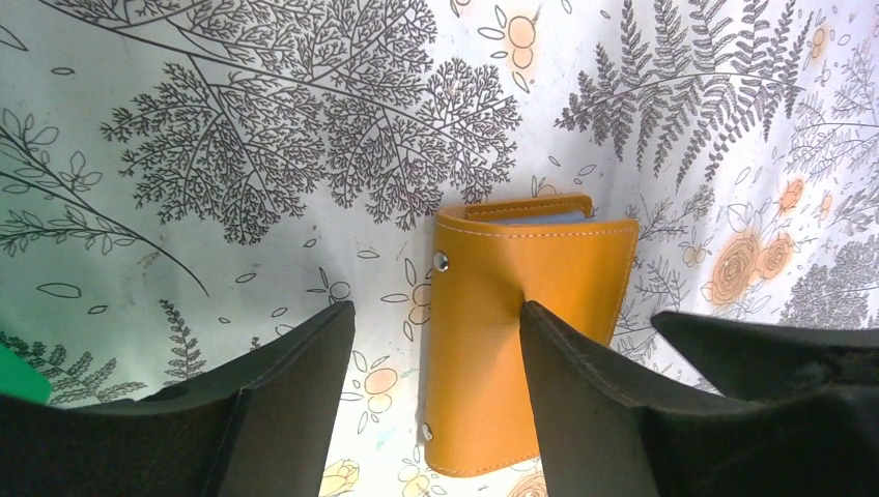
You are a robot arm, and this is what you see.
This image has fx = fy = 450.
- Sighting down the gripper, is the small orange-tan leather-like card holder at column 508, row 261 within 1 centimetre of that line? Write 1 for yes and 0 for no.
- 0
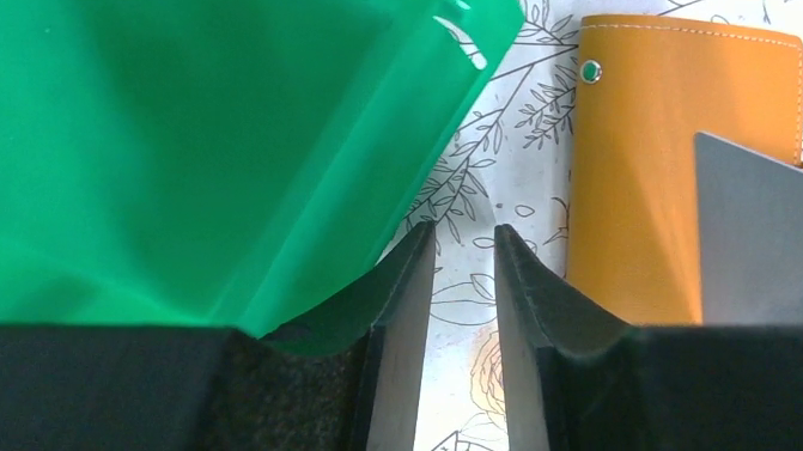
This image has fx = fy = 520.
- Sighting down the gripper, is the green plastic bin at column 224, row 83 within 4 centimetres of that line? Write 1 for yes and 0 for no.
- 0
